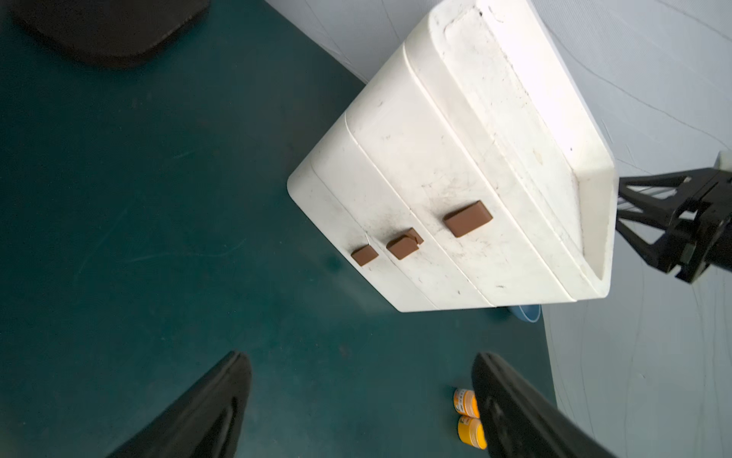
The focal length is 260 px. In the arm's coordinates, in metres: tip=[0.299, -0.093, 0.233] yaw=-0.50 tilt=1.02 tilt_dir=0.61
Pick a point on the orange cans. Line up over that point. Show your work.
Orange cans: pixel (465, 400)
Where the gripper would land: (234, 348)
Offset right in the image ≈ 0.341 m
Offset up in the image ≈ -0.074 m
Image right, in the arm's axes = (cos(yaw), sin(yaw)) = (cos(-0.50), sin(-0.50)) = (0.878, -0.479)
Image up, in the arm's axes = (-sin(yaw), cos(yaw)) = (0.479, 0.878)
Move = offset right · image right + offset up · image up = 0.341 · (0.878, -0.479) + (-0.074) · (0.479, 0.878) = (0.264, -0.228) m
Goal = tip + move = (0.299, -0.093) + (0.264, -0.228) = (0.563, -0.321) m
Distance to move = √(0.264² + (-0.228)²) = 0.349 m
Already lined up (within 0.02 m)? 0.349 ≥ 0.02, so no
